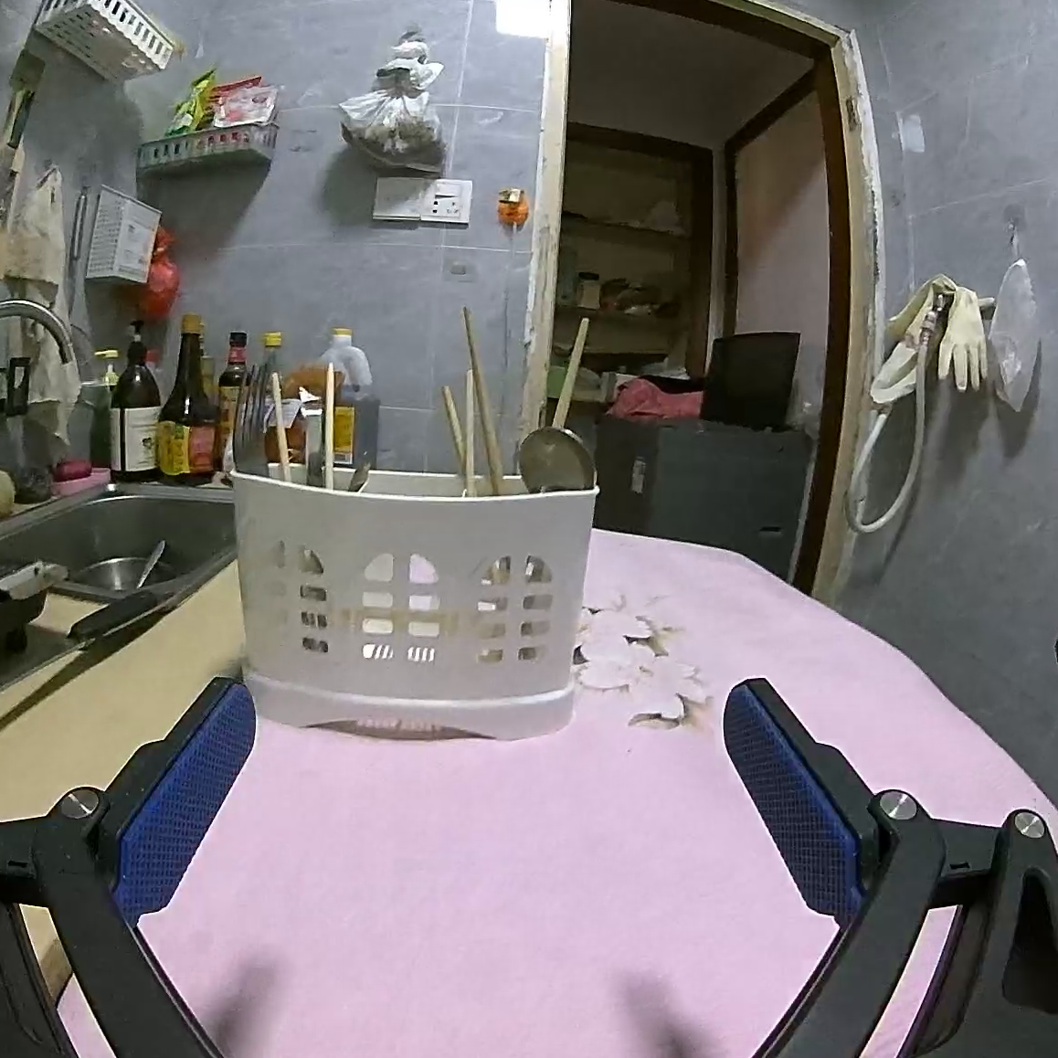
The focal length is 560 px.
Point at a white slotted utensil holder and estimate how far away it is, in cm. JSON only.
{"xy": [413, 602], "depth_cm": 25.6}
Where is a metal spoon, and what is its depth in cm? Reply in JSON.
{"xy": [555, 456], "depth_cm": 27.6}
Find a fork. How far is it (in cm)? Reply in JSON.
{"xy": [250, 442], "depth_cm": 26.9}
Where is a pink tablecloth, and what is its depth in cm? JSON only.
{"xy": [481, 867], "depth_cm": 18.2}
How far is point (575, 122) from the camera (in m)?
1.869
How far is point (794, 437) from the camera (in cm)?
136.2
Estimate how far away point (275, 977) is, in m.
0.118
